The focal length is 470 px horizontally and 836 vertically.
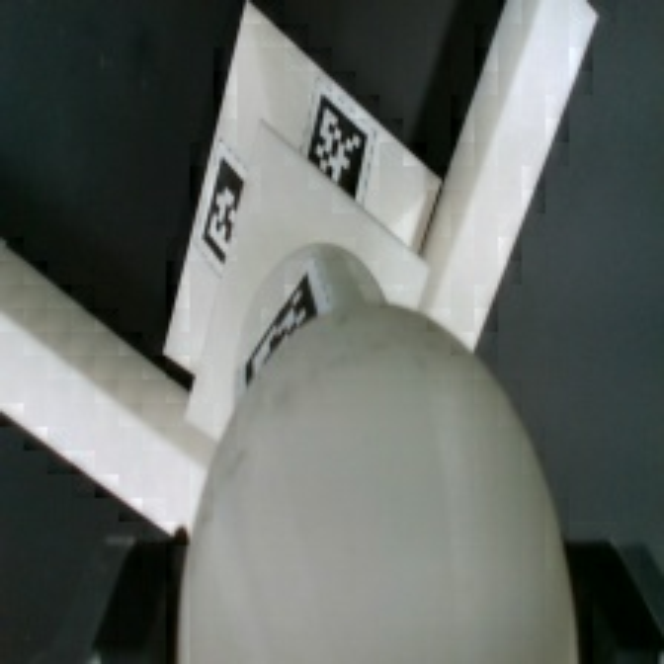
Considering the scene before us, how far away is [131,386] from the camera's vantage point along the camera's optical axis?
6.95 inches

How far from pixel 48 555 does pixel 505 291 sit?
21.3cm

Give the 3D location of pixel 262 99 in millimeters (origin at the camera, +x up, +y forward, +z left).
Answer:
(47, 172, 27)

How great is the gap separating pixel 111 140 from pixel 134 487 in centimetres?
7.6

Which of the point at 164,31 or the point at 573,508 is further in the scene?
the point at 573,508

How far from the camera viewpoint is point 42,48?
0.17 metres

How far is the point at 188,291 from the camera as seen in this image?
183mm

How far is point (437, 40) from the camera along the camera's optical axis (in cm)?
18.9

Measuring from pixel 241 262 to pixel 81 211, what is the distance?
0.08m

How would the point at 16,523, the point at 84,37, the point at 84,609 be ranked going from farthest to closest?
the point at 16,523
the point at 84,37
the point at 84,609

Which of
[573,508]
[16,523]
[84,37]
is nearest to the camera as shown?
[84,37]

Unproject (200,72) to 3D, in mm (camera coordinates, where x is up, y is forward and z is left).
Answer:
(55, 181, 53)

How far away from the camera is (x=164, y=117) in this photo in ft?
0.60

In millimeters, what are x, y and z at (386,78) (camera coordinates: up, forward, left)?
(56, 189, -20)

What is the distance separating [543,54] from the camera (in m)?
0.16

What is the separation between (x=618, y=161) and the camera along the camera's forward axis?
205 mm

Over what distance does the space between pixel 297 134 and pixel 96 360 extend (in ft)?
0.29

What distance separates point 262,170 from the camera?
0.486 feet

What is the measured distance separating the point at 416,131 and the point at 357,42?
0.03 meters

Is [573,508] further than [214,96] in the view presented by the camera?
Yes

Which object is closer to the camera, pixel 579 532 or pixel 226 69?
pixel 226 69

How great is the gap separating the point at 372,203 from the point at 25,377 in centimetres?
12.8

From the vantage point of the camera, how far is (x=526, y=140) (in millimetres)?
168
